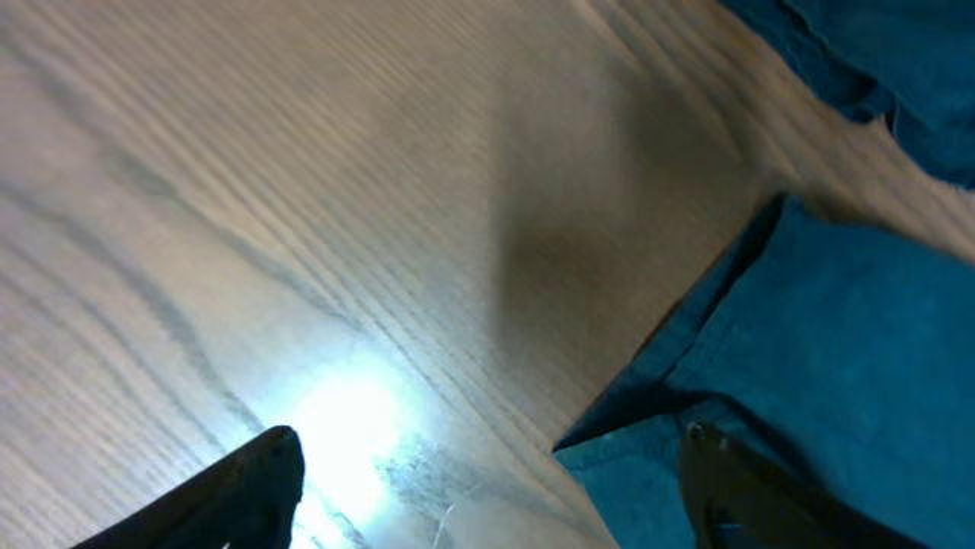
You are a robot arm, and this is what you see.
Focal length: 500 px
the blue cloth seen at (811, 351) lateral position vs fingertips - 6.1in to the right
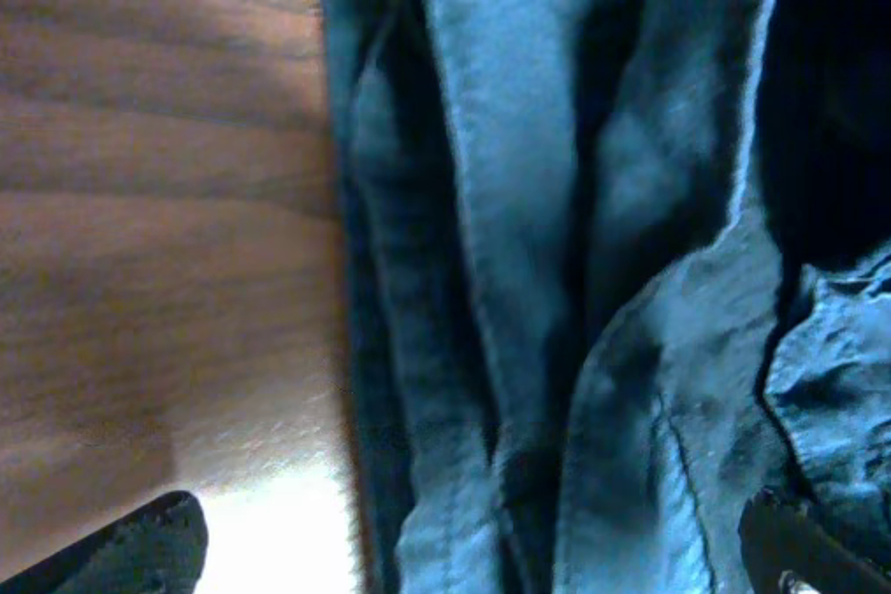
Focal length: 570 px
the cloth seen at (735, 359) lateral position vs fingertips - 2.9in to the right
